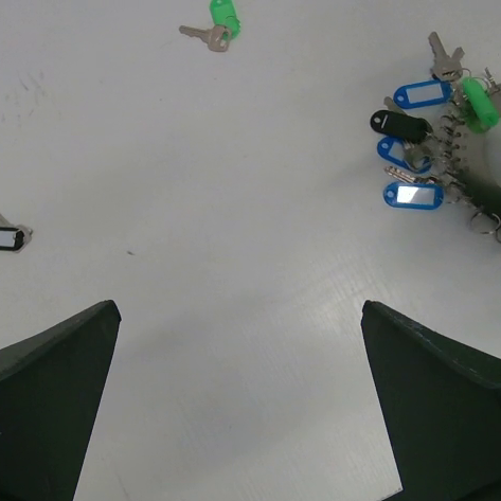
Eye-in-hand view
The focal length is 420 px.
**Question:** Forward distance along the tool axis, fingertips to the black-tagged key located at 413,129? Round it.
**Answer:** around 0.23m

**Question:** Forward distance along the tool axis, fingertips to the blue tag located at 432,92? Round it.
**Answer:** around 0.27m

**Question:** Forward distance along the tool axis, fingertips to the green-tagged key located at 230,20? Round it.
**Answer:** around 0.34m

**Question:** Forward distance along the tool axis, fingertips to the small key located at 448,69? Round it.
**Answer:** around 0.28m

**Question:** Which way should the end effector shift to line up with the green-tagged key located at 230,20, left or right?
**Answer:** left

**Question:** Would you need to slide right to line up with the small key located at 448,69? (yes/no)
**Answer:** yes

